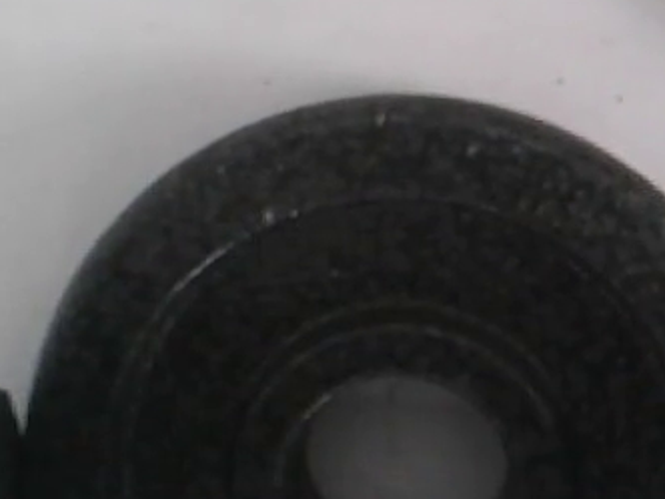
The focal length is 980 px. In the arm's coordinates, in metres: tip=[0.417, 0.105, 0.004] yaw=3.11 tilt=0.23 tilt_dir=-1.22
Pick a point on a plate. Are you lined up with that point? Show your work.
Plate: at (609, 289)
Spot straight below the gripper: (457, 445)
Error right in the picture ≈ 0.018 m
Error up in the picture ≈ 0.023 m
Picture right, in the arm's axes = (cos(yaw), sin(yaw)) = (cos(3.11), sin(3.11)) = (-1.000, 0.032)
Picture up, in the arm's axes = (-sin(yaw), cos(yaw)) = (-0.032, -1.000)
Move = error right × picture right + error up × picture up = 0.018 × (-1.000, 0.032) + 0.023 × (-0.032, -1.000) = (-0.019, -0.022) m
New position = tip + move = (0.417, 0.105) + (-0.019, -0.022) = (0.398, 0.083) m
Length of the move = √((-0.019)² + (-0.022)²) = 0.029 m
Lined up (within 0.02 m)? 0.029 ≥ 0.02, so no
